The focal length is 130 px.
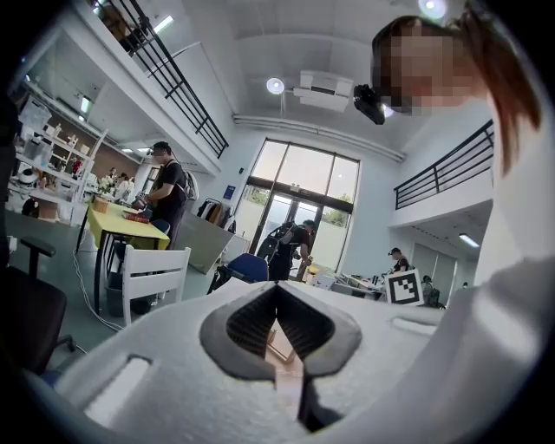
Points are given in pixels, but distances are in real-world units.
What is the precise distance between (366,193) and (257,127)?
4.609 m

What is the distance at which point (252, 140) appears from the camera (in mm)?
4342

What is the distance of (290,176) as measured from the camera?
423.1 cm

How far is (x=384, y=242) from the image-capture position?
10.573 ft

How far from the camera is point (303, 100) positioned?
3.149 metres

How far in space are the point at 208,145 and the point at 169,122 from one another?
164.3 centimetres

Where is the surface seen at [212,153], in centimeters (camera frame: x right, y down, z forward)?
(-195.1, -196.2, 348.6)

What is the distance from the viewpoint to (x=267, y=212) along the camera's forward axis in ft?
13.352

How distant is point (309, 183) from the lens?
4.095 m

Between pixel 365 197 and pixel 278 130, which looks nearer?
pixel 365 197

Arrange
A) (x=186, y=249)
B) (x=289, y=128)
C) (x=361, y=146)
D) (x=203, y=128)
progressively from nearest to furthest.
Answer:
(x=186, y=249), (x=203, y=128), (x=361, y=146), (x=289, y=128)

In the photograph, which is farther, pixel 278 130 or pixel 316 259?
pixel 278 130

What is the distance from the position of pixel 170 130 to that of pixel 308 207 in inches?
161.63

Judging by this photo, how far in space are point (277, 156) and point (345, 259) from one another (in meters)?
4.057

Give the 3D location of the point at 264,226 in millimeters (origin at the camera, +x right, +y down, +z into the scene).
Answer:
(-390, 249, 4016)

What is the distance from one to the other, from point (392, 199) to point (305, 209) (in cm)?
290.4

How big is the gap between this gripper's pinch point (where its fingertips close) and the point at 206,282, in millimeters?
2536

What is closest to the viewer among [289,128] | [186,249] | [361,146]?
[186,249]

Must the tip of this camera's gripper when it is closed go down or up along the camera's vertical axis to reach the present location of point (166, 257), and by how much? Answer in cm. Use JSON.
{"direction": "down", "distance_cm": 13.5}

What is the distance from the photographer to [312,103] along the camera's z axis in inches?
124.20

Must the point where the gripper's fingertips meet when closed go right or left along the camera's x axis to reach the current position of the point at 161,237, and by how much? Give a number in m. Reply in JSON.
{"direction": "left", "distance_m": 1.066}

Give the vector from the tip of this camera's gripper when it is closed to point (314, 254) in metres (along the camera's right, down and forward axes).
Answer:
(1.099, 1.001, 3.577)

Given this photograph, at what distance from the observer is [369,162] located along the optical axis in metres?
3.719

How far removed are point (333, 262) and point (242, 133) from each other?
5520mm

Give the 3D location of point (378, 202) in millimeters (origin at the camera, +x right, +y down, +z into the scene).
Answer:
(3161, -505, 3449)

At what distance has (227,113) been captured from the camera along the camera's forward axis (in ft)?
12.305

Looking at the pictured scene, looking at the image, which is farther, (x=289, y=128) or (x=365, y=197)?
(x=289, y=128)
